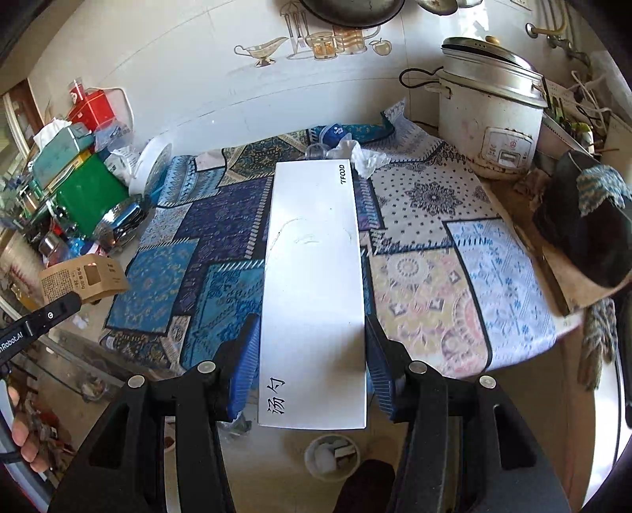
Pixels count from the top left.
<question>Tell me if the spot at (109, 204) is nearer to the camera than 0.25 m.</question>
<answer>no</answer>
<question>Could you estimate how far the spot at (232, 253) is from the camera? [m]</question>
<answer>0.379 m</answer>
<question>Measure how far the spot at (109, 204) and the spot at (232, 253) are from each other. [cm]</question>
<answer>46.6 cm</answer>
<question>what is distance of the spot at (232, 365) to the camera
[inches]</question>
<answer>3.1 in</answer>
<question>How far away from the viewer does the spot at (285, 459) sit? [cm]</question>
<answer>73.9 cm</answer>
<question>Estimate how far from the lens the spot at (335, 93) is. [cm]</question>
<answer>47.7 cm</answer>
